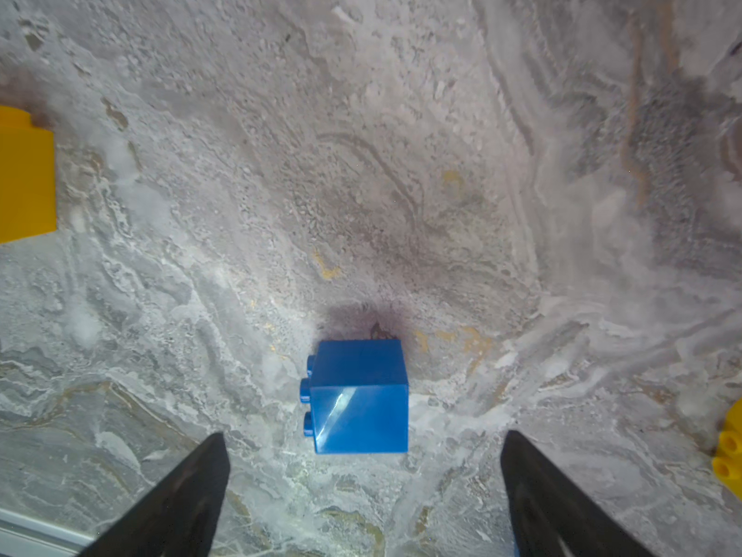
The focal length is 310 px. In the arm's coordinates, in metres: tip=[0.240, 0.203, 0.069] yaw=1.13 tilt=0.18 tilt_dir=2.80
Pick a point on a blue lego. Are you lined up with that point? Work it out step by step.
Blue lego: pixel (360, 398)
Spot straight below the gripper: (359, 391)
Gap right in the picture: about 0.000 m
Gap up in the picture: about -0.002 m
Picture right, in the arm's axes = (cos(yaw), sin(yaw)) = (cos(1.13), sin(1.13)) = (0.427, 0.904)
Picture up, in the arm's axes = (-sin(yaw), cos(yaw)) = (-0.904, 0.427)
Move = gap right * picture right + gap up * picture up = 0.000 * (0.427, 0.904) + (-0.002) * (-0.904, 0.427) = (0.002, -0.001) m
New position = tip + move = (0.240, 0.203) + (0.002, -0.001) = (0.242, 0.202) m
Length of the move = sqrt(0.002^2 + (-0.001)^2) = 0.002 m
Lined up (within 0.02 m)? 0.002 < 0.02, so yes
